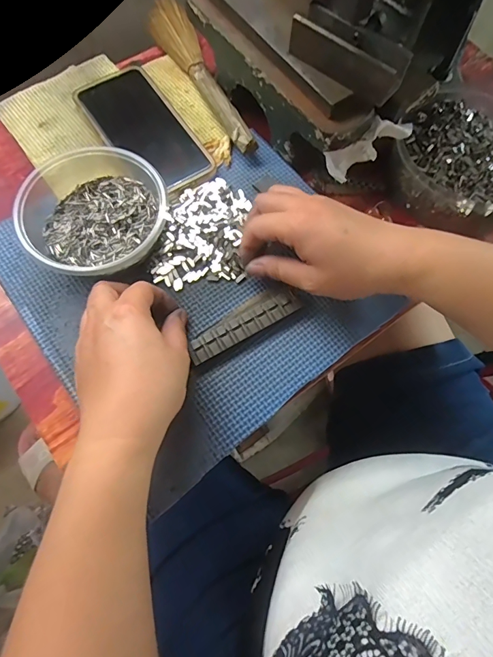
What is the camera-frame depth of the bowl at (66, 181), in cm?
32.8
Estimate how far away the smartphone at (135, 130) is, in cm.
38.4
